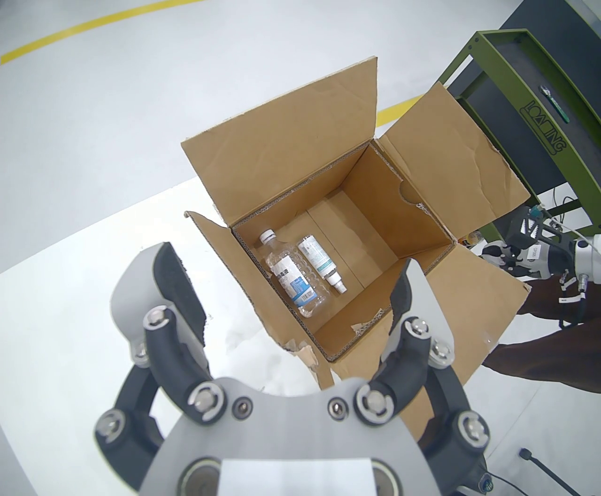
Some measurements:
nearer the camera, the white table near (70,281) or pixel (482,52) = The white table near (70,281)
depth to the small spray bottle near (321,263) = 46 cm
further back: pixel (99,82) or the cardboard box near (390,206) = Pixel (99,82)
